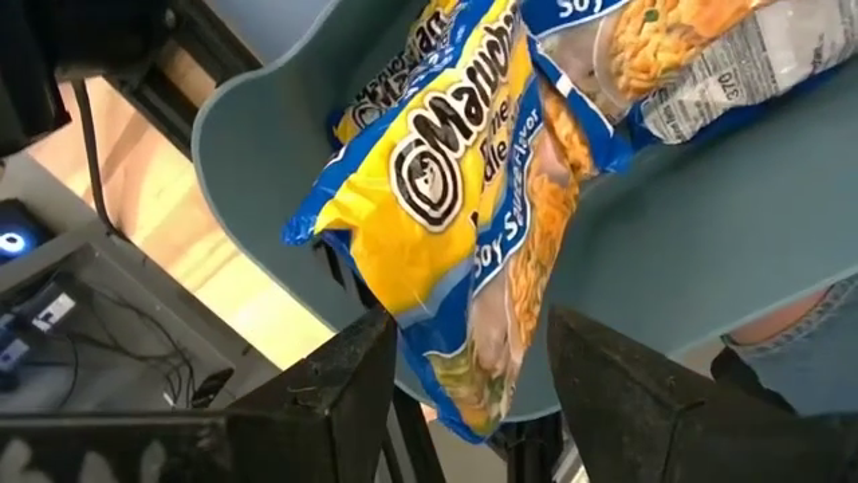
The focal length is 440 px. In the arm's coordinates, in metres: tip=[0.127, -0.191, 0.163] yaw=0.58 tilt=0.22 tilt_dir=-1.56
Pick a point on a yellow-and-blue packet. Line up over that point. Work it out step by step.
Yellow-and-blue packet: pixel (456, 213)
Spot straight below the gripper: (473, 312)
Gap right in the image ≈ -0.006 m
Gap up in the image ≈ 0.024 m
Image right, in the arm's axes = (cos(yaw), sin(yaw)) = (cos(0.58), sin(0.58)) = (0.836, 0.548)
Image up, in the arm's axes = (-sin(yaw), cos(yaw)) = (-0.548, 0.836)
Move = gap right · image right + gap up · image up = -0.006 · (0.836, 0.548) + 0.024 · (-0.548, 0.836) = (-0.018, 0.017) m
New position = tip + move = (0.127, -0.191) + (-0.018, 0.017) = (0.109, -0.174) m
Length of the move = √((-0.018)² + 0.017²) = 0.025 m
Already lined up (within 0.02 m)? 0.025 ≥ 0.02, so no
